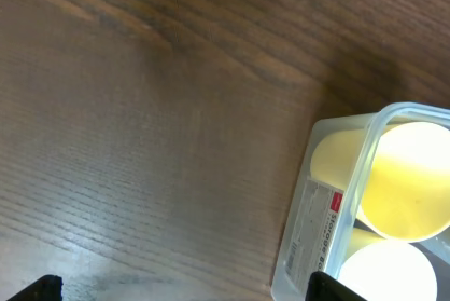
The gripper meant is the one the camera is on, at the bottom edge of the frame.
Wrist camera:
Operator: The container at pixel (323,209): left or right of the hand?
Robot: The lateral correction needed for the container at pixel (323,209) is to the right.
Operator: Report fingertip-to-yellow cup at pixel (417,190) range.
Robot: Right now, the yellow cup at pixel (417,190) is 22.0 cm from the gripper tips.
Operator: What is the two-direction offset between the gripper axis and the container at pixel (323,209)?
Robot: The in-plane displacement from the gripper axis to the container at pixel (323,209) amounts to 9.9 cm to the right and 5.7 cm down.
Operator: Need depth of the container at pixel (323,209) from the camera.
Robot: Looking through the camera, the container at pixel (323,209) is about 23.6 cm away.
